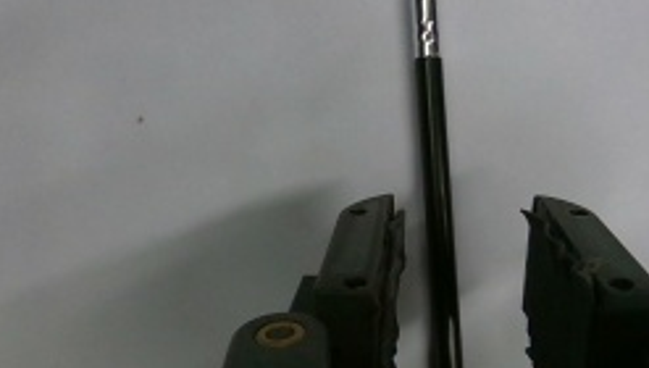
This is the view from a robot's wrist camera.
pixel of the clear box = can't see any clear box
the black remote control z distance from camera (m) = not in this picture
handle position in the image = (432, 148)
